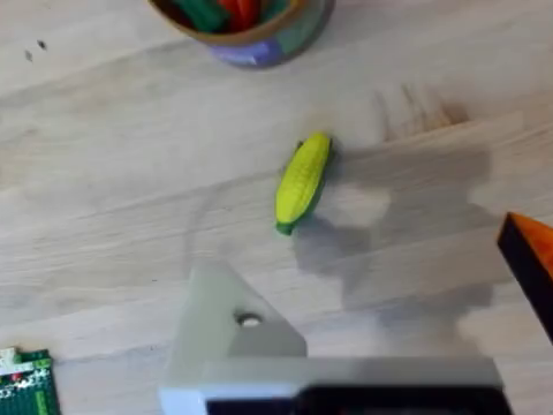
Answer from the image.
Operator: Farther one, pixel (135,66) or the vegetable seen at (303,182)? Tell me briefly.
Robot: Pixel (135,66) is the more distant one.
Operator: Depth to pixel (422,89), please. Tell me briefly.
Robot: About 35.5 centimeters from the camera.
Operator: Estimate the real-world distance between the vegetable seen at (303,182) and pixel (429,324). Tell me briefly.
Robot: Somewhere around 16.8 centimeters.
Operator: How far is pixel (391,261) from where the picture was taken? Tell me briefly.
Robot: 36.7 centimeters, roughly.
Operator: Could you estimate how far pixel (391,136) is from the camera? Tell me briefly.
Robot: 36.2 centimeters or so.
